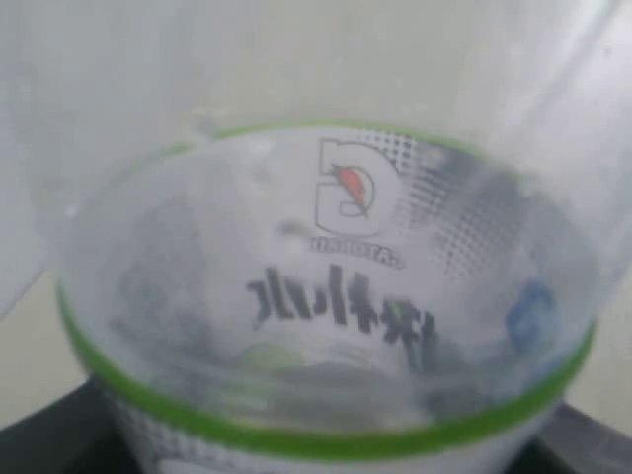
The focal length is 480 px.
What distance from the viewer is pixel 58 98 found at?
1.194 feet

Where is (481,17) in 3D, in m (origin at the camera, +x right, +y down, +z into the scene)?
(0.128, -0.152, 0.376)

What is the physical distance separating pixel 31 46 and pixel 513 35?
34.4cm

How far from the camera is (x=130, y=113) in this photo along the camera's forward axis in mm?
405

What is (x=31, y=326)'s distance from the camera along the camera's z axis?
0.327 m

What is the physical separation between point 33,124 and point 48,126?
0.011 m

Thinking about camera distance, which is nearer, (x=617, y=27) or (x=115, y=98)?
(x=617, y=27)

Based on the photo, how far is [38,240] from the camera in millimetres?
363

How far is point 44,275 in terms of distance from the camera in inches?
14.43

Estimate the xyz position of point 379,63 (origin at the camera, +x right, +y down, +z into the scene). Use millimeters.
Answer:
(54, -124, 400)

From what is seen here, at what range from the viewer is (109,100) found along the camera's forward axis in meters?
0.393

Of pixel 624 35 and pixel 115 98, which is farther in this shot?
pixel 115 98

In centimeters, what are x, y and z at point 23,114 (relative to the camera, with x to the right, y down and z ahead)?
(-20.6, -7.1, 34.7)

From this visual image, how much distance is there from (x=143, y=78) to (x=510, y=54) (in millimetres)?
290

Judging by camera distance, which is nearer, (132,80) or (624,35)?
(624,35)

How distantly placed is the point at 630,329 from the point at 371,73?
269mm

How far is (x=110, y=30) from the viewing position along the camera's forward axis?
1.284 ft

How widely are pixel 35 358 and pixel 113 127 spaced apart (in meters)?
0.184

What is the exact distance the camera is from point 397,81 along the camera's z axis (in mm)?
390

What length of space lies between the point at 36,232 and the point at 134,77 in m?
0.146

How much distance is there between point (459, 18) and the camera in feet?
1.258
